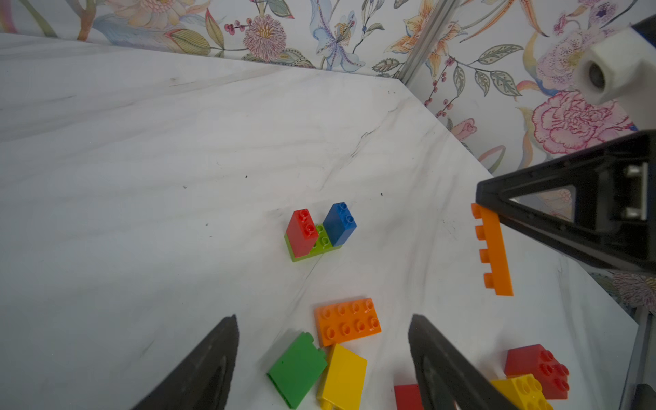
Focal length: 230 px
**Question:** For a loop over y counting down from height-1 in top-left-origin pixel coordinates, which is reached first, the green brick at (295, 373) or the blue brick at (340, 225)?
**Answer:** The green brick.

**Question:** Rotate this image 180 degrees: would the blue brick at (340, 225) then appear higher than the green brick at (295, 373)?
**Answer:** No.

